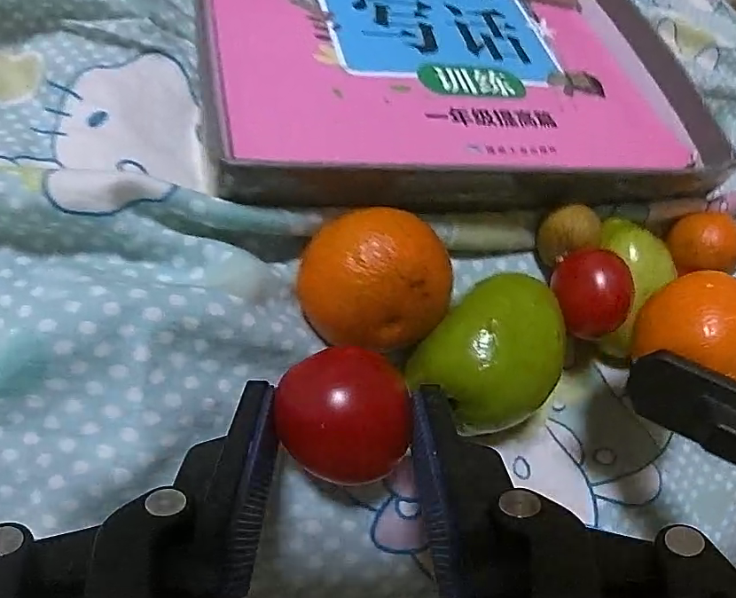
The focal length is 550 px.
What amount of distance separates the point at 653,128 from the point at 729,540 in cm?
19.5

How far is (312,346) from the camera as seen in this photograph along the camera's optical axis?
0.15 metres

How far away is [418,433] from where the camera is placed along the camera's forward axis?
4.43 inches

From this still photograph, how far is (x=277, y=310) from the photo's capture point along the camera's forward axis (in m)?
0.14

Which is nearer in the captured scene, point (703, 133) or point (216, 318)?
point (216, 318)

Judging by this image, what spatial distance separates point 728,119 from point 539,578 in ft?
1.13

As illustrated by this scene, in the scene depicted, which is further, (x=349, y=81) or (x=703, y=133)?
(x=703, y=133)

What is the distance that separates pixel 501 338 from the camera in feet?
0.46

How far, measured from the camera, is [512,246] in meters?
0.18

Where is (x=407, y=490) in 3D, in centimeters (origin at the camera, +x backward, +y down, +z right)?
(-14.3, 5.2, 1.1)

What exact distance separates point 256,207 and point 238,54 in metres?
0.08

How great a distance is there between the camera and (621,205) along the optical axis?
19.6 centimetres

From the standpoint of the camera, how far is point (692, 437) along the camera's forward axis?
114 millimetres

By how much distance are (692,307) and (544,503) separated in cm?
7.7

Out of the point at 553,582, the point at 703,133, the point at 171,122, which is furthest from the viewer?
the point at 703,133

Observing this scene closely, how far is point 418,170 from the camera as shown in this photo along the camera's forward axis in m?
0.15

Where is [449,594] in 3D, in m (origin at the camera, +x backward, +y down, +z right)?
(-0.074, 0.045, 0.013)

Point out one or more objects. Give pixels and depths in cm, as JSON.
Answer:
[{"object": "smooth red tomato", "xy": [344, 414], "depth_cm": 11.0}]
